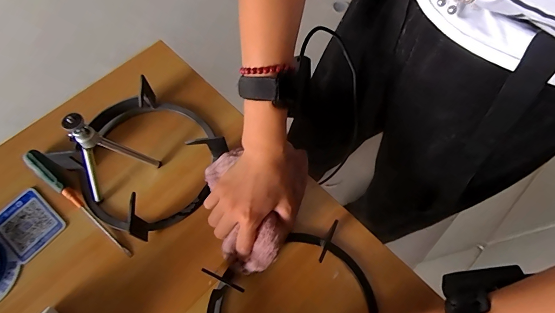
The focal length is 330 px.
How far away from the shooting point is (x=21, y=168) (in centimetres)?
47.9

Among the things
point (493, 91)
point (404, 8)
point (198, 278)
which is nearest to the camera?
point (493, 91)

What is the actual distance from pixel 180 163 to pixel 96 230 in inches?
5.44

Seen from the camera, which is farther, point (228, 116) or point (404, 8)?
point (228, 116)

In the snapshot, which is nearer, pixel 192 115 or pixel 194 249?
pixel 194 249

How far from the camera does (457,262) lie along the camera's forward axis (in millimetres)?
773

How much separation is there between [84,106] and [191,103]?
17.3 cm

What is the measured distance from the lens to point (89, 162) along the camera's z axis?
0.41 meters

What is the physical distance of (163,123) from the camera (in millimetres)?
512

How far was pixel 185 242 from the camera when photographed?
431mm

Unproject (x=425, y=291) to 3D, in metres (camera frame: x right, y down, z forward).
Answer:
(0.176, 0.160, 0.394)

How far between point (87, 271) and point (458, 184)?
0.51 meters

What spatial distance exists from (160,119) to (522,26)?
459 mm

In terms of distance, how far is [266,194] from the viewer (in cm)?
35.4

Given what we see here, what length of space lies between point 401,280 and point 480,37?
0.28 meters

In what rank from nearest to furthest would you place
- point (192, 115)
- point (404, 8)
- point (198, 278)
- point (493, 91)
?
point (493, 91), point (404, 8), point (198, 278), point (192, 115)

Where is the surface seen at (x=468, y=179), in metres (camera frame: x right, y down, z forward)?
(0.259, 0.031, 0.449)

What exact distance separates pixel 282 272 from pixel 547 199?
1.780ft

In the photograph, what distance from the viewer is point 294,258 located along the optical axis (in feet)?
1.39

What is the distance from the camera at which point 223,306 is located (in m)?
0.40

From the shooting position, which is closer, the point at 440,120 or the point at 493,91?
the point at 493,91

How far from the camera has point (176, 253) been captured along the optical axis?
42.5 cm

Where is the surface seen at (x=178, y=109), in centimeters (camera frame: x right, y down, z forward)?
(-15.5, -7.3, 51.7)
